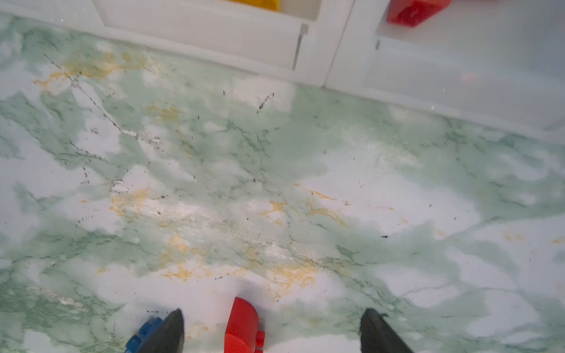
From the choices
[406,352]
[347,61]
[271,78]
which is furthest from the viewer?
[271,78]

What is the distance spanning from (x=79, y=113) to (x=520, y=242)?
0.957ft

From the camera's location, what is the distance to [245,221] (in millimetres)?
173

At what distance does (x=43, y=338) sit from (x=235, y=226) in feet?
0.620

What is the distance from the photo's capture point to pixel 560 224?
168 mm

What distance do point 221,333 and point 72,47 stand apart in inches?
8.14

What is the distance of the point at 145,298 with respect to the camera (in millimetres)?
190

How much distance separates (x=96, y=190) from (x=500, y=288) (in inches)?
11.02

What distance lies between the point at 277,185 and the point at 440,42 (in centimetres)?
11.6

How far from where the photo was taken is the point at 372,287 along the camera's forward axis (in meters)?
0.181

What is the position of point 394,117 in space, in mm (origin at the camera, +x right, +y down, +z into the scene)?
(65, -32, 156)

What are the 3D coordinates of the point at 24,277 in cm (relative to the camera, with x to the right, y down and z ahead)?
(-19.8, 7.3, 18.9)

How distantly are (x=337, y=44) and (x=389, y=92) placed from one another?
0.034 meters

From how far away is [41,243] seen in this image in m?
0.182

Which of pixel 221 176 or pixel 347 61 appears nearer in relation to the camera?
pixel 347 61

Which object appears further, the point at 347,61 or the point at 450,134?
the point at 450,134

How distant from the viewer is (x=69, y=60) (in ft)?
0.501

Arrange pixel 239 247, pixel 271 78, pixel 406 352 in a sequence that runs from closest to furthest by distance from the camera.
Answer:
pixel 406 352 → pixel 271 78 → pixel 239 247

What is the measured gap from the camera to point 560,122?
0.119 meters

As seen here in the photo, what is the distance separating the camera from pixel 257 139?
16.1 centimetres

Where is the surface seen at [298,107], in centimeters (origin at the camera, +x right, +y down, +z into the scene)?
(0.9, -3.9, 15.6)

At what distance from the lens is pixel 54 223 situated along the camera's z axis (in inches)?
6.99
